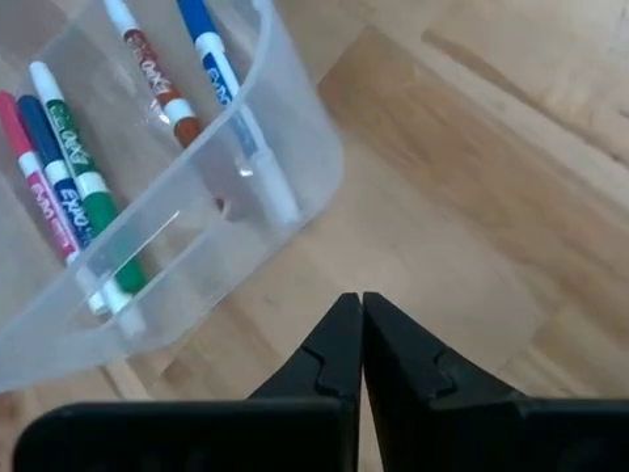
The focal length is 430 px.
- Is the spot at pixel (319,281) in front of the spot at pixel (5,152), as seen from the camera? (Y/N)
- Y
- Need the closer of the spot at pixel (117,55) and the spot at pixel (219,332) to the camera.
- the spot at pixel (219,332)
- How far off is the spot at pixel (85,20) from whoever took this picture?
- approx. 227 millimetres
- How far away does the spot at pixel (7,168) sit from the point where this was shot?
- approx. 229 millimetres
